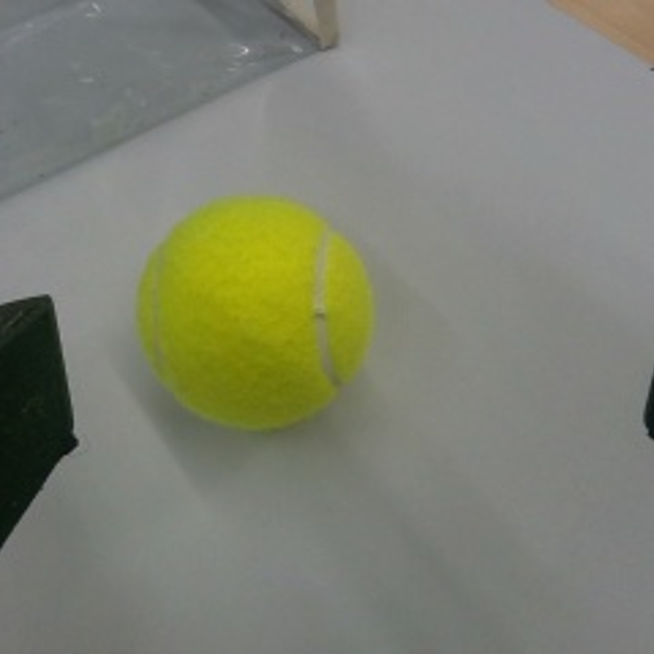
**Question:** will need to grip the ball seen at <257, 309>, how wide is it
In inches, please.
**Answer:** 2.3 inches

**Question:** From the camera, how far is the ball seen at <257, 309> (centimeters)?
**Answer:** 14.3 centimeters

